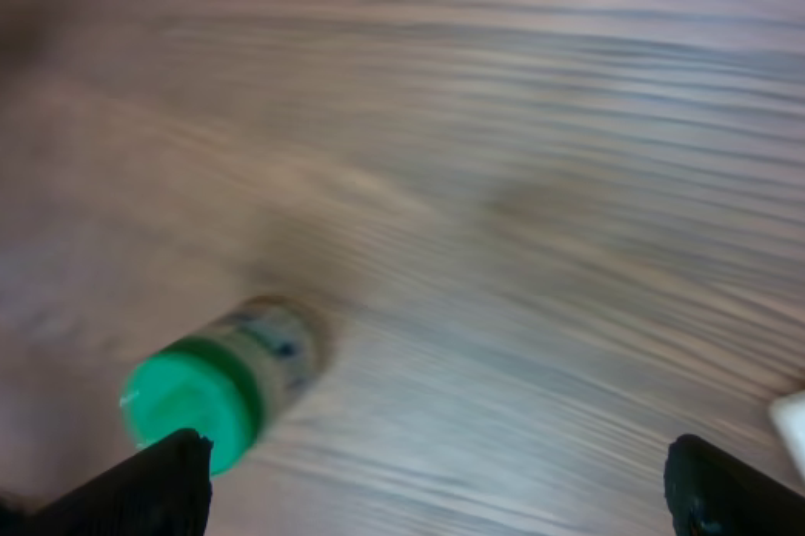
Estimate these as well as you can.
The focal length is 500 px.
Input: How far am I from the green lid, measured at the fingertips? Report lengths in metres. No need to be exact.
Output: Close to 0.18 m.
